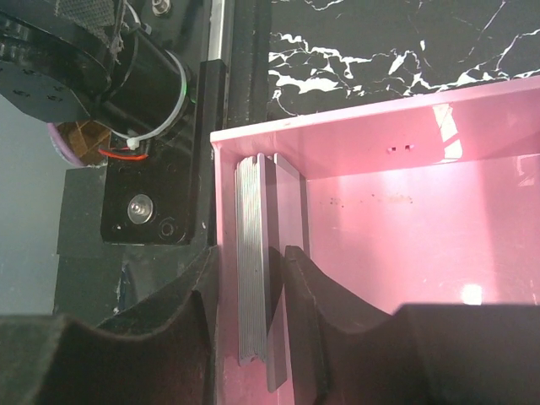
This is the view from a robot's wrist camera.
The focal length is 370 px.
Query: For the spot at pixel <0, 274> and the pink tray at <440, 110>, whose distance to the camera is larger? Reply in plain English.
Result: The more distant is the spot at pixel <0, 274>.
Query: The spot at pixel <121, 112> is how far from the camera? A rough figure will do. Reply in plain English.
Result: I'd estimate 205 mm.
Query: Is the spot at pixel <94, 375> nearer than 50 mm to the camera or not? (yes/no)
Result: Yes
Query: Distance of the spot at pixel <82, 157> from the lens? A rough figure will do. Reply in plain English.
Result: It's about 278 mm away.
